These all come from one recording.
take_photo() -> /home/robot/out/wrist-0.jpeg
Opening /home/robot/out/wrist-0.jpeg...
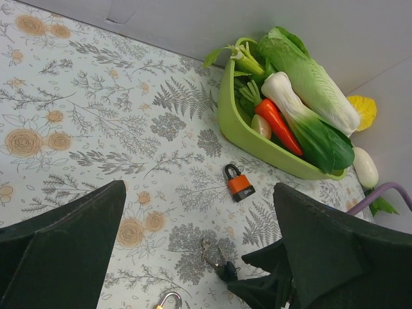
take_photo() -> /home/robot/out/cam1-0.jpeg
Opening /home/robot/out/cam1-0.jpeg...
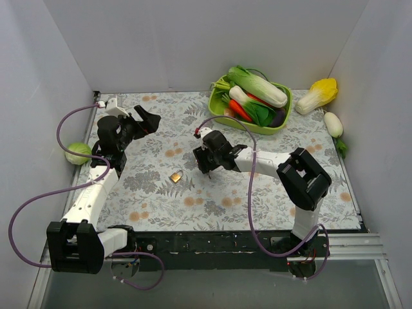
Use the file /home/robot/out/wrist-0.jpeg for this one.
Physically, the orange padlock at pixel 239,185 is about 7.3cm in length.
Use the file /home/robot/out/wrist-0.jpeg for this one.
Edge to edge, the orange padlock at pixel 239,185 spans 4.1cm.
